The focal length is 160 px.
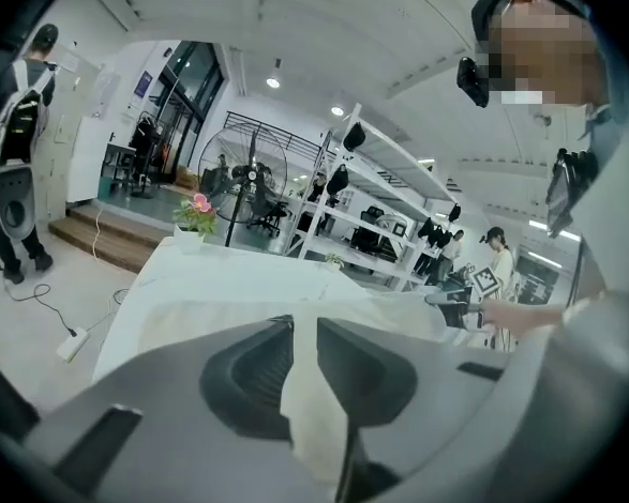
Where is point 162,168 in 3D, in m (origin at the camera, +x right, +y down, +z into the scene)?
(-4.010, -2.160, 2.919)

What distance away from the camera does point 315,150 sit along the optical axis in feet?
19.774

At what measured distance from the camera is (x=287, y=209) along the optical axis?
8.935ft

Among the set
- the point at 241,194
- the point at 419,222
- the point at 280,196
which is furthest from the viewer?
the point at 419,222

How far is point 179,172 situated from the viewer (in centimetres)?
376.3

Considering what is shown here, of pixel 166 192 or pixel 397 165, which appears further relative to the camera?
pixel 166 192

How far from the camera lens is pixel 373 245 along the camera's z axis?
113.49 inches

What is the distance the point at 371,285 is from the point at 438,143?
8.629ft

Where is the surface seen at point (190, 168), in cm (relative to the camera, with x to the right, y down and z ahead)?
(-436.1, -289.9, 435.2)

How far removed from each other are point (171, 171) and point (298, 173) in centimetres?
465.1

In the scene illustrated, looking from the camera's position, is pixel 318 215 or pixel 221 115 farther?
pixel 221 115

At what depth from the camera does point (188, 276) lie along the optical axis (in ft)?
0.961

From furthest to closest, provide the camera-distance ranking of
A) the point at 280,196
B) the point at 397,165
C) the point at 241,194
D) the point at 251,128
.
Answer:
the point at 397,165 > the point at 280,196 > the point at 241,194 > the point at 251,128

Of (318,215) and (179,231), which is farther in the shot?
(318,215)

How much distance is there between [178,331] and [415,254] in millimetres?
2998

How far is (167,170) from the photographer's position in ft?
10.738

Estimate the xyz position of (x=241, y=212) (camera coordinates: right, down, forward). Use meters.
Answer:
(-0.621, -0.332, 1.275)

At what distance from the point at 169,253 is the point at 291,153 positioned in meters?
6.920

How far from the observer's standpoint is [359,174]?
1.356 metres

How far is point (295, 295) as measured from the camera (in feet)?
1.365

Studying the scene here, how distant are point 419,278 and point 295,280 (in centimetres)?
243.4

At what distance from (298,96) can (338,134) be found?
5.594m

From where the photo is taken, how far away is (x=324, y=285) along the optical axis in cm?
55.1
